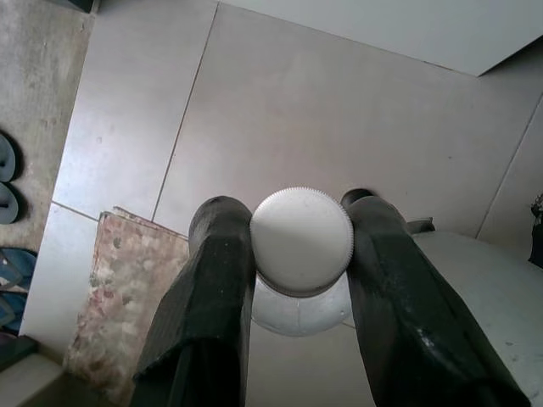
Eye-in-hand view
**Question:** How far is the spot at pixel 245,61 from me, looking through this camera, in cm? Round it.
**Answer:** about 65 centimeters

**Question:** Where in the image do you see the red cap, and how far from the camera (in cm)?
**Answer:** red cap not visible

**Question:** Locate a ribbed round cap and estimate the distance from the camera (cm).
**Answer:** 301,242, 8 centimeters

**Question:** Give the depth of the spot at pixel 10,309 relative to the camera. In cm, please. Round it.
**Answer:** about 85 centimeters

